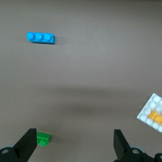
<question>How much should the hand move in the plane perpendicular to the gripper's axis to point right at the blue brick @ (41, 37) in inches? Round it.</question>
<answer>Left: 6 inches; up: 8 inches.</answer>
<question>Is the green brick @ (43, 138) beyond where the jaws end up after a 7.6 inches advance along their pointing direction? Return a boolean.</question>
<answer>True</answer>
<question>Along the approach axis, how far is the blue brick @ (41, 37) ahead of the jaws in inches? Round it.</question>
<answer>13 inches.</answer>
